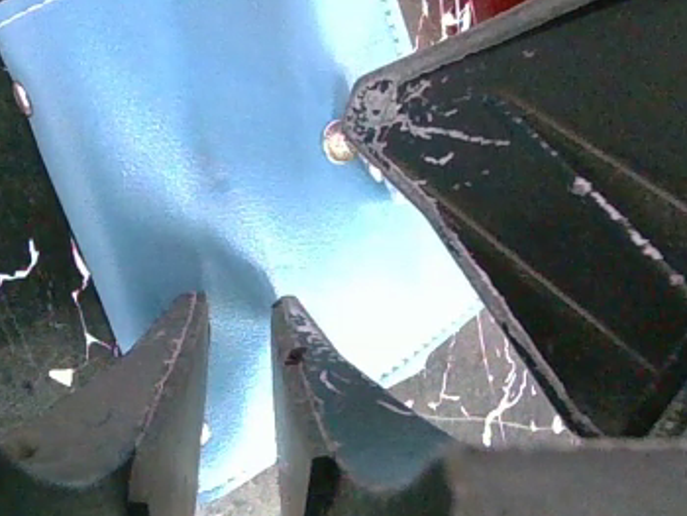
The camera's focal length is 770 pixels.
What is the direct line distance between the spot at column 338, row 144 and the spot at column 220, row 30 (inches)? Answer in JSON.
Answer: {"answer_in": 1.3}
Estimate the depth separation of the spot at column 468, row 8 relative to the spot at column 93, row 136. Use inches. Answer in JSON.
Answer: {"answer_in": 2.4}
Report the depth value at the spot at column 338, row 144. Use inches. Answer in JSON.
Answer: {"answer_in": 6.0}
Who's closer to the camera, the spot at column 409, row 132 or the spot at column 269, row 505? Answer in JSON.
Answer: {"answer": "spot at column 409, row 132"}
